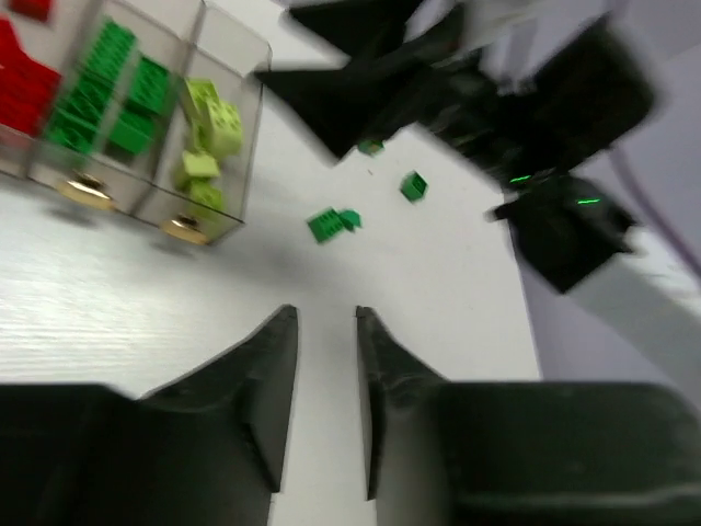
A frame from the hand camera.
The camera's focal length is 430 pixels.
Project the fingertip-to-square green brick at x=326, y=224 vector onto the approach axis: how long is it? [metres] 0.28 m
